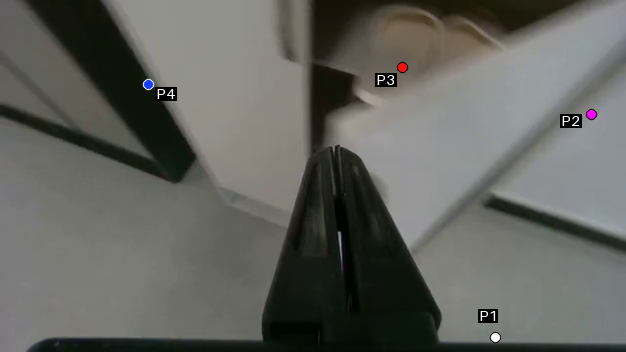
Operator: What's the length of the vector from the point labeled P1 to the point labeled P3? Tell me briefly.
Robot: It comes to 70.3 cm.
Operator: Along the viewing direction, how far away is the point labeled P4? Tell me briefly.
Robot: 78.8 cm or so.
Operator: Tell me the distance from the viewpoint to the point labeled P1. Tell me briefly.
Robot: 74.9 cm.
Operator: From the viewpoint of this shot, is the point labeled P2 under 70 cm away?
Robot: Yes.
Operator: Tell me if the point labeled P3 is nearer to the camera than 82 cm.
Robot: Yes.
